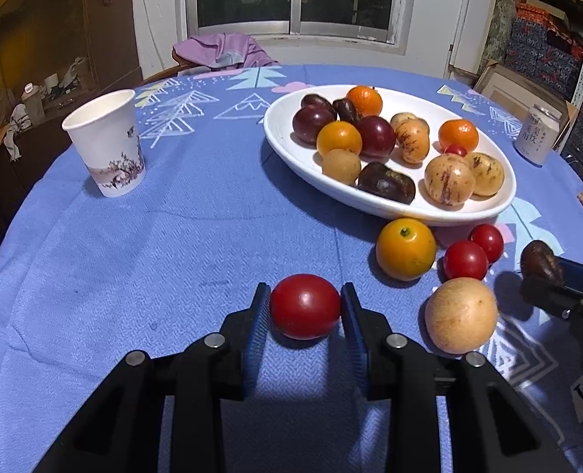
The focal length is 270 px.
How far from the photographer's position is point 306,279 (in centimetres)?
11.7

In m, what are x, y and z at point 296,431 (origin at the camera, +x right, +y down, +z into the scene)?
(0.001, 0.092, 0.101)

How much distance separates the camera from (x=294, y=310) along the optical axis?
109 mm

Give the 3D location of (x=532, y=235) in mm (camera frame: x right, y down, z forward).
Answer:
(235, 2, 181)

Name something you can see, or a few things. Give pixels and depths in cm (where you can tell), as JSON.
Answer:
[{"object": "drink can", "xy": [538, 135]}, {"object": "purple cloth", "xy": [222, 49], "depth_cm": 81.2}, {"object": "paper cup", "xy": [108, 142], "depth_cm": 16.8}, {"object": "red tomato", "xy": [305, 308], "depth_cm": 10.9}, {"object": "yellow-orange fruit", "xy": [405, 249], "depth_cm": 13.5}, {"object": "tan round fruit", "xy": [461, 314], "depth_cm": 11.1}]

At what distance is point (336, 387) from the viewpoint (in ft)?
0.379

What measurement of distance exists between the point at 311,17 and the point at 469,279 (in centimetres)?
145.1

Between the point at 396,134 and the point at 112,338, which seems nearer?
the point at 112,338

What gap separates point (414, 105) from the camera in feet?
0.973

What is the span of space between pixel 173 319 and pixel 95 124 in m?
0.156

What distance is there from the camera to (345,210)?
19.6 cm

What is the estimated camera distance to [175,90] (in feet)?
1.296

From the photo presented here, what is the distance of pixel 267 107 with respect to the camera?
1.083ft

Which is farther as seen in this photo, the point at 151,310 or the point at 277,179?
the point at 277,179

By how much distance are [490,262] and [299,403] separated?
154 mm

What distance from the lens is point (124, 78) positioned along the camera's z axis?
33.62 inches

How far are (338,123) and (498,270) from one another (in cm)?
17.6

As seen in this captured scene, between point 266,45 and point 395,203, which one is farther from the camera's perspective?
point 266,45
